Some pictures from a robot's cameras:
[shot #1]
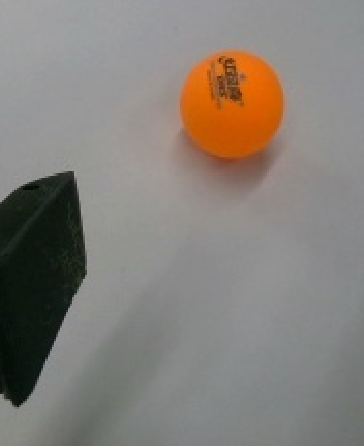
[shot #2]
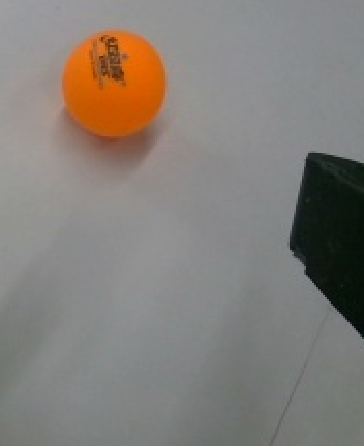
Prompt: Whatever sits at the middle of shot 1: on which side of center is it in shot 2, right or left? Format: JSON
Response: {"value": "left"}

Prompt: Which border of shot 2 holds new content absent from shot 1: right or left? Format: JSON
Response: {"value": "right"}

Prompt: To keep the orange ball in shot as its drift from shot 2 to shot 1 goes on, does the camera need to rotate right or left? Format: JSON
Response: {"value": "right"}

